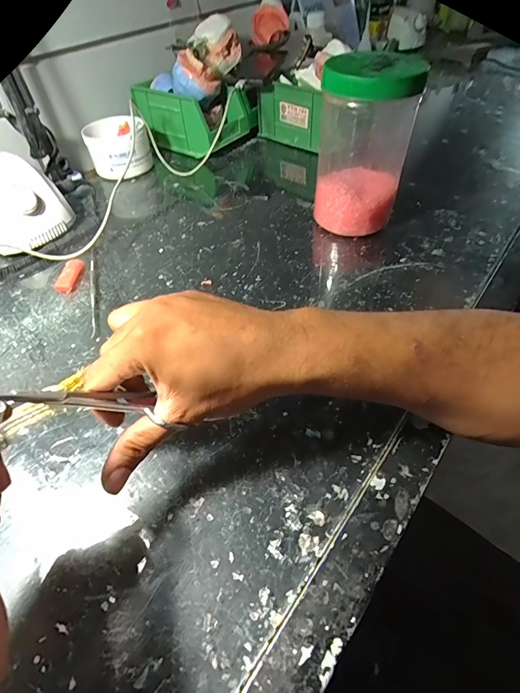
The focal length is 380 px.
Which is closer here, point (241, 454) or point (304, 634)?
point (304, 634)

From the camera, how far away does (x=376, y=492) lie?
25.0 cm

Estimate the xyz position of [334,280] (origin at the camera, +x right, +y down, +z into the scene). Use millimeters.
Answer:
(77, -69, 391)

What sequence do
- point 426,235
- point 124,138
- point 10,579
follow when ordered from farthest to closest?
point 124,138
point 426,235
point 10,579

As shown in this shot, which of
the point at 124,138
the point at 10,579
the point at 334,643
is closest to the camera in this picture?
the point at 334,643

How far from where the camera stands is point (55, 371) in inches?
13.10

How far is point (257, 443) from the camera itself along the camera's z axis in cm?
27.5

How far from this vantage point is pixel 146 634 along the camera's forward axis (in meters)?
0.204

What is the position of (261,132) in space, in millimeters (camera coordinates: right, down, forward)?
(3, -375, 659)

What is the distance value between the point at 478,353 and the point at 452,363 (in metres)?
0.020

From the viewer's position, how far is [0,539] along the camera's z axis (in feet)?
0.792

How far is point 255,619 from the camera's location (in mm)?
207

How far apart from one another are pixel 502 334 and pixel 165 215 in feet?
1.375

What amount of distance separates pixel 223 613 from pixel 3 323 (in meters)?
0.338

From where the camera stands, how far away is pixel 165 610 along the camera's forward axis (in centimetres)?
21.1

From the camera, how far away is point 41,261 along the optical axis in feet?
1.430

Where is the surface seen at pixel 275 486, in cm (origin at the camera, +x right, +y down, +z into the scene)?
(1.1, 9.5, 25.3)

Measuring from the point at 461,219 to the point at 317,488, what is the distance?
0.372m

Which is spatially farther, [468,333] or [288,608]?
[468,333]

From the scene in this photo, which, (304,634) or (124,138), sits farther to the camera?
(124,138)

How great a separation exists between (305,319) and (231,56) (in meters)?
0.639

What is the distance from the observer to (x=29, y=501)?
25.8cm

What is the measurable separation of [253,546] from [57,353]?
0.246 m
